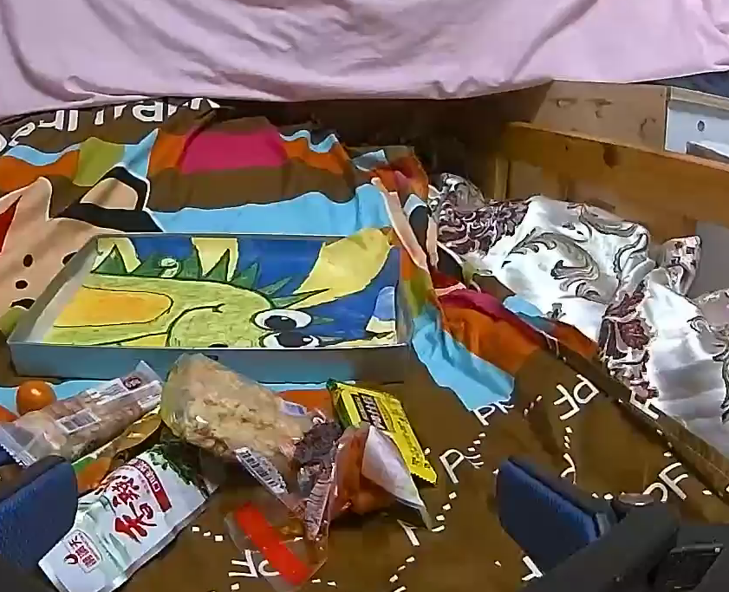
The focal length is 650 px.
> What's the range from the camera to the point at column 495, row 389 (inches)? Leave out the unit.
19.2
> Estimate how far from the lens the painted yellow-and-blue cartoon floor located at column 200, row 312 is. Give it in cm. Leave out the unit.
62.8
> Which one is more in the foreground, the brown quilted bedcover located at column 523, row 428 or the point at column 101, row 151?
brown quilted bedcover located at column 523, row 428
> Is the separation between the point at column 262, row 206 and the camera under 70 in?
Yes.
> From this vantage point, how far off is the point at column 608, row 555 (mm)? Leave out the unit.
76
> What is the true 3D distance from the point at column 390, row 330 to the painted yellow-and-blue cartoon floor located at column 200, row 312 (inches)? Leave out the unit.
7.5
